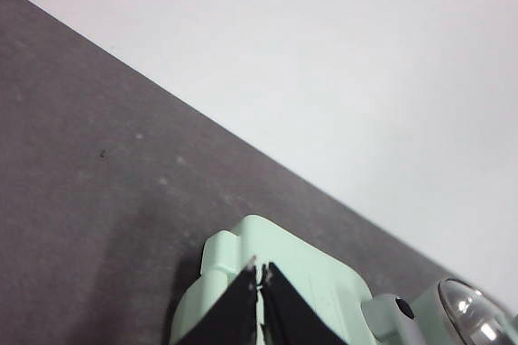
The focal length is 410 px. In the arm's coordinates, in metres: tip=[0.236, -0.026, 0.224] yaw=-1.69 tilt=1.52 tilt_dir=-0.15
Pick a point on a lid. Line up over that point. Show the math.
Lid: at (504, 342)
Going straight down, the gripper lands: below the image
Error right in the image ≈ 0.302 m
Error up in the image ≈ 0.182 m
Image right, in the arm's axes = (cos(yaw), sin(yaw)) = (cos(-1.69), sin(-1.69)) = (-0.119, -0.993)
Image up, in the arm's axes = (-sin(yaw), cos(yaw)) = (0.993, -0.119)
Move = error right × image right + error up × image up = 0.302 × (-0.119, -0.993) + 0.182 × (0.993, -0.119) = (0.145, -0.322) m
Target = tip + move = (0.236, -0.026) + (0.145, -0.322) = (0.381, -0.348) m
Distance to move = √(0.145² + (-0.322)²) = 0.353 m
Lined up before the move (within 0.02 m)? 0.353 ≥ 0.02, so no
